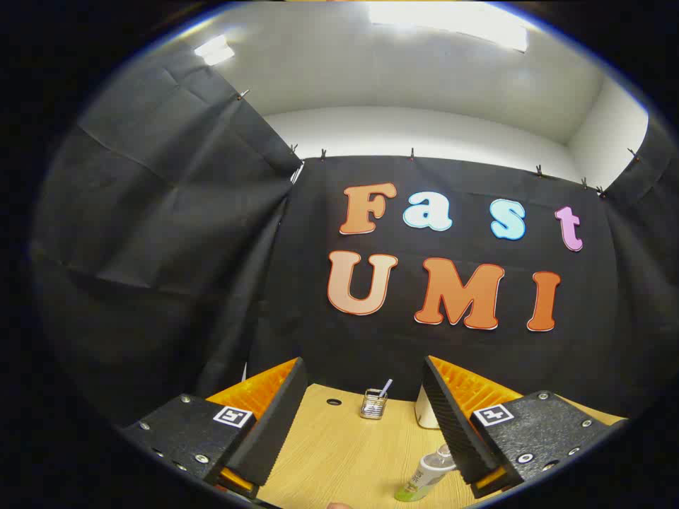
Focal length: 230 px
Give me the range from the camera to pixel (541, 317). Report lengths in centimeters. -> 66.3 cm.
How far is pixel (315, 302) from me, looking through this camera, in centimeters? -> The camera is 94.2 cm from pixel (315, 302).
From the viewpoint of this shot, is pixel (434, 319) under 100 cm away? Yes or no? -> Yes.
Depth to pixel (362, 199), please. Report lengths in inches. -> Roughly 42.3 in from the viewpoint.
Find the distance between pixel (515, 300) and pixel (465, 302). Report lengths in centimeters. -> They're about 23.1 cm apart.
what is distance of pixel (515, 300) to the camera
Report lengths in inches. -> Looks like 28.5 in.
